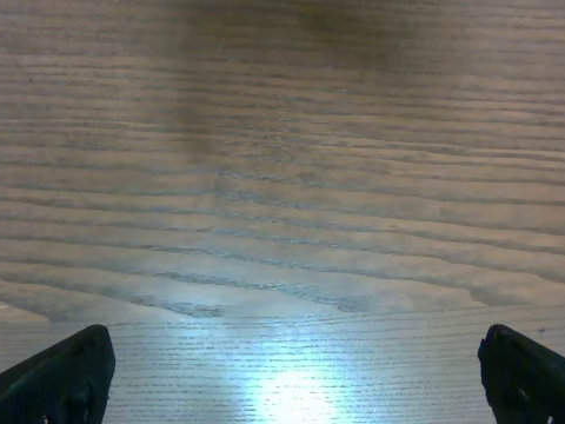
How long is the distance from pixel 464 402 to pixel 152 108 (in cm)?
25.3

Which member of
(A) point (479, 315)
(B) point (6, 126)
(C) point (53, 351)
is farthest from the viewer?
(A) point (479, 315)

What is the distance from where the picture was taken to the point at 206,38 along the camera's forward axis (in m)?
0.20

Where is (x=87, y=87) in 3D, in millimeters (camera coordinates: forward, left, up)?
(199, 100, 64)

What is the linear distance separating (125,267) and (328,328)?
12.0cm

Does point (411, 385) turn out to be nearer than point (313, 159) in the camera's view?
No

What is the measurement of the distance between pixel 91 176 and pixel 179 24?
9.2 centimetres

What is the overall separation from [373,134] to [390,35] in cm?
5.3

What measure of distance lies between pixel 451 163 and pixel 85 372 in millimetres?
200

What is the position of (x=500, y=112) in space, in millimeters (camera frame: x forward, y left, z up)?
(212, -124, 56)

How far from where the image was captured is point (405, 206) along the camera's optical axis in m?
0.21

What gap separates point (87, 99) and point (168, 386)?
16.5 cm

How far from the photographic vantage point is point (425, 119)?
8.26 inches

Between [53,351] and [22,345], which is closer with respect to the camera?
[53,351]

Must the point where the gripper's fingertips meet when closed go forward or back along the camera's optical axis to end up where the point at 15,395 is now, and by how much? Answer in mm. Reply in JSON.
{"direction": "back", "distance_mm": 26}

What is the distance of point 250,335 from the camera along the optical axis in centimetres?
22.0

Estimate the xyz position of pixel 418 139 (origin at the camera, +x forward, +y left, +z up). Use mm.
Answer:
(211, -76, 40)

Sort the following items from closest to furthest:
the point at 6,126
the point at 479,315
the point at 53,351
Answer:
the point at 53,351
the point at 6,126
the point at 479,315

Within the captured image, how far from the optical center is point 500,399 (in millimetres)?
82

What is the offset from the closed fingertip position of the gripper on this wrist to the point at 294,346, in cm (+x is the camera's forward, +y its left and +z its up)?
(12.8, -0.5, -4.5)

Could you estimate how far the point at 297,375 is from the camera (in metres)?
0.23

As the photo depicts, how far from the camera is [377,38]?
0.20 meters

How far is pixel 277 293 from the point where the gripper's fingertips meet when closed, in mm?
124

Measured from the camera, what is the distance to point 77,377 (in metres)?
0.09

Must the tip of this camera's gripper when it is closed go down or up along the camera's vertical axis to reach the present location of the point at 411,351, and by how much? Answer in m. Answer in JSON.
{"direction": "down", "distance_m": 0.050}

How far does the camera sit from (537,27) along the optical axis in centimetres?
20.6

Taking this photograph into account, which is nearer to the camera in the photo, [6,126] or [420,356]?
[6,126]
